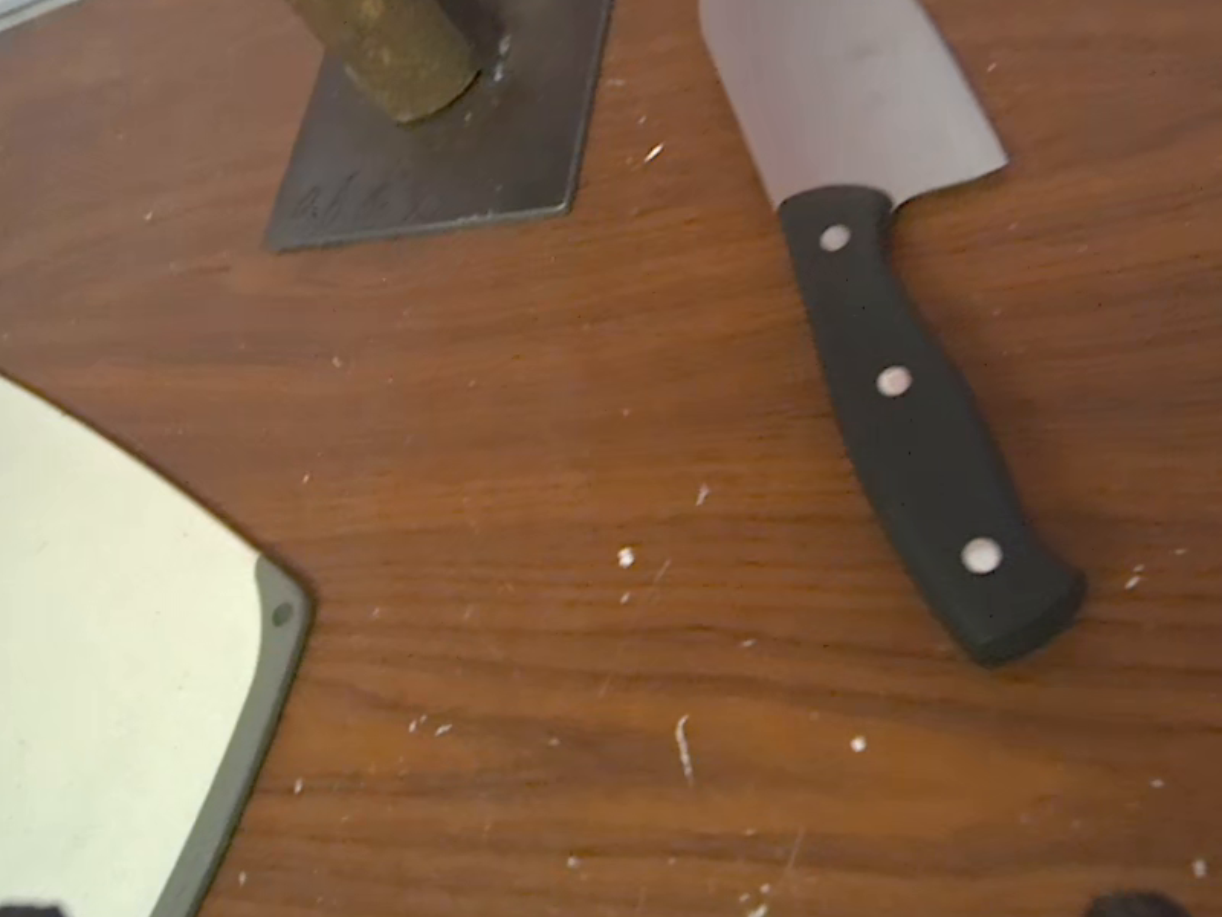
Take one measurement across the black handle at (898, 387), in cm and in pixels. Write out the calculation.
Physical size ≈ 13.6 cm
Opposite edges: (799, 193), (1033, 651)
Apparent size = sqrt((1033 - 799)^2 + (651 - 193)^2) = 514 px
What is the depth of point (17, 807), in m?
0.363
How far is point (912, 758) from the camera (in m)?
0.242
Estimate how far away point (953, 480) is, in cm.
24.6
